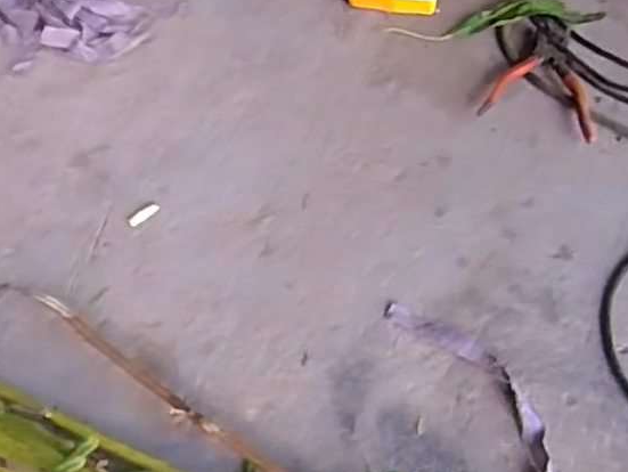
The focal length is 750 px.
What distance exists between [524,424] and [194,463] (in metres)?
0.275

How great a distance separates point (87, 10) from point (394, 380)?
617 millimetres

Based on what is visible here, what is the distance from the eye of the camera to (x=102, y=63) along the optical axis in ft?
3.043

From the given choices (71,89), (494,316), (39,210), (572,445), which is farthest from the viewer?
(71,89)

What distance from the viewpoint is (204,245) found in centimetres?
76.1

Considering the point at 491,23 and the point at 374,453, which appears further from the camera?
the point at 491,23

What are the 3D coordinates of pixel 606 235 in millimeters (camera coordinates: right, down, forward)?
(287, -1, 745)

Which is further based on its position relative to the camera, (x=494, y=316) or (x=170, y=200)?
(x=170, y=200)

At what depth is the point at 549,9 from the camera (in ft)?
3.041

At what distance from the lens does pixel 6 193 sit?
806 mm

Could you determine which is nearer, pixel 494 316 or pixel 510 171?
pixel 494 316

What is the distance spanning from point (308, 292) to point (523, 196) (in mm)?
248

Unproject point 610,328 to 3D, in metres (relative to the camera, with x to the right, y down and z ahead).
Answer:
(0.266, 0.083, 0.687)

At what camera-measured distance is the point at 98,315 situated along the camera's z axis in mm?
711

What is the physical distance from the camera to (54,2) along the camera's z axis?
94.4 centimetres

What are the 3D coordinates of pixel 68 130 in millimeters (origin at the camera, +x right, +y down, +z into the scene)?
(-286, -123, 861)

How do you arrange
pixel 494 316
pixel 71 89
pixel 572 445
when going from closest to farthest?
pixel 572 445, pixel 494 316, pixel 71 89

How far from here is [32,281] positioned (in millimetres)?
737

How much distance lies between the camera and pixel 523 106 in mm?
860

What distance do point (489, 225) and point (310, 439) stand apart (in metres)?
0.282

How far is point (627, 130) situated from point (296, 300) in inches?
16.56

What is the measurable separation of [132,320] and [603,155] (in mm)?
521

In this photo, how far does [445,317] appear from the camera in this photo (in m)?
0.699
